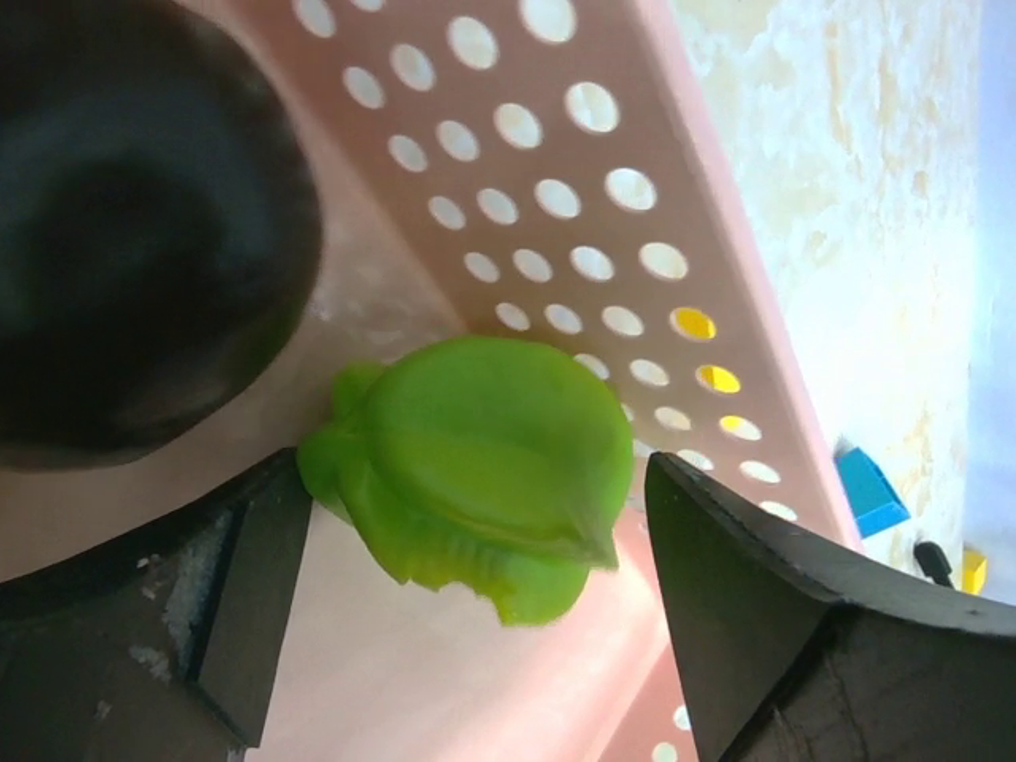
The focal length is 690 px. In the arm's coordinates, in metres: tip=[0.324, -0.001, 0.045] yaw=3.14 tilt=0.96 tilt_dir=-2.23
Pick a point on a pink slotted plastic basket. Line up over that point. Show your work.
Pink slotted plastic basket: pixel (580, 257)
Where the gripper would land: (471, 470)
Gap right in the image ≈ 0.009 m
Gap up in the image ≈ 0.045 m
Image right, in the arm's axes = (cos(yaw), sin(yaw)) = (cos(3.14), sin(3.14)) = (-1.000, 0.002)
Image up, in the arm's axes = (-sin(yaw), cos(yaw)) = (-0.002, -1.000)
Move = gap right · image right + gap up · image up = 0.009 · (-1.000, 0.002) + 0.045 · (-0.002, -1.000) = (-0.009, -0.045) m
New position = tip + move = (0.324, -0.001) + (-0.009, -0.045) = (0.315, -0.046) m
Length of the move = √((-0.009)² + (-0.045)²) = 0.046 m
Lined up before moving (within 0.02 m)? 0.046 ≥ 0.02, so no
